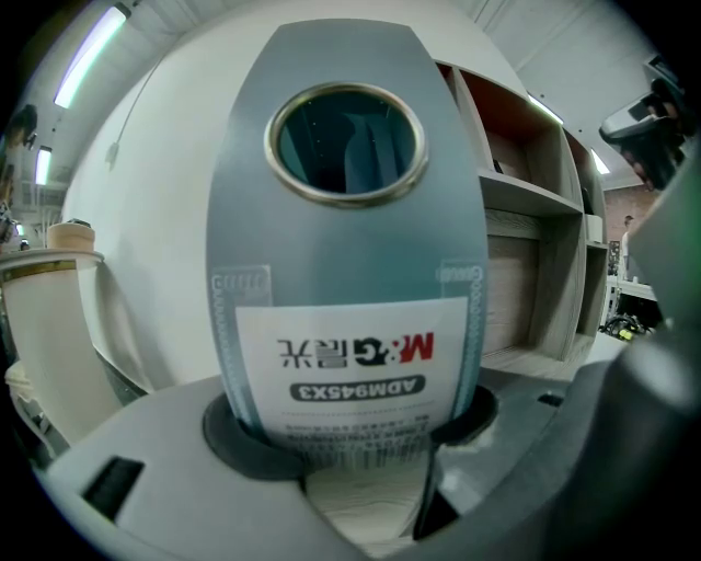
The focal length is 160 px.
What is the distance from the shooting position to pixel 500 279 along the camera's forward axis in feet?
0.961

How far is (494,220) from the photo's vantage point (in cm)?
27.1

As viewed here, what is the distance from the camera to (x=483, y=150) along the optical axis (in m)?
0.145

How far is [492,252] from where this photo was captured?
0.939ft

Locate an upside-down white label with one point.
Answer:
(356, 367)

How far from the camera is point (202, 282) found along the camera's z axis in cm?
30.1

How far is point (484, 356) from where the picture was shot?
0.308 metres
